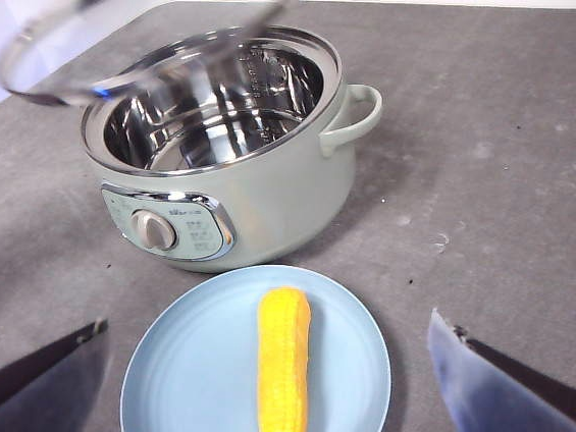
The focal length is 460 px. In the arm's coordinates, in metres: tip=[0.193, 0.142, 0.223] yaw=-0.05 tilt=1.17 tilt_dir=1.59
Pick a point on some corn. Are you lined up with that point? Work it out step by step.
Corn: at (284, 313)
Going straight down, the gripper lands: below the image
Gap right in the image ≈ -0.017 m
Gap up in the image ≈ 0.135 m
Image right, in the arm's axes = (cos(yaw), sin(yaw)) = (cos(-0.05), sin(-0.05)) = (0.999, -0.050)
Image up, in the arm's axes = (-sin(yaw), cos(yaw)) = (0.050, 0.999)
Move = gap right × image right + gap up × image up = -0.017 × (0.999, -0.050) + 0.135 × (0.050, 0.999) = (-0.010, 0.136) m
New position = tip + move = (0.193, 0.142) + (-0.010, 0.136) = (0.183, 0.278) m
Distance to move = √((-0.010)² + 0.136²) = 0.136 m
Lined up (within 0.02 m)? 0.136 ≥ 0.02, so no
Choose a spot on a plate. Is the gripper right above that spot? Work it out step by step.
Plate: at (190, 430)
Going straight down, the gripper lands: below the image
Gap right in the image ≈ -0.092 m
Gap up in the image ≈ 0.065 m
Image right, in the arm's axes = (cos(yaw), sin(yaw)) = (cos(-0.05), sin(-0.05)) = (0.999, -0.050)
Image up, in the arm's axes = (-sin(yaw), cos(yaw)) = (0.050, 0.999)
Move = gap right × image right + gap up × image up = -0.092 × (0.999, -0.050) + 0.065 × (0.050, 0.999) = (-0.089, 0.070) m
New position = tip + move = (0.193, 0.142) + (-0.089, 0.070) = (0.104, 0.212) m
Distance to move = √((-0.089)² + 0.070²) = 0.113 m
Lined up (within 0.02 m)? 0.113 ≥ 0.02, so no
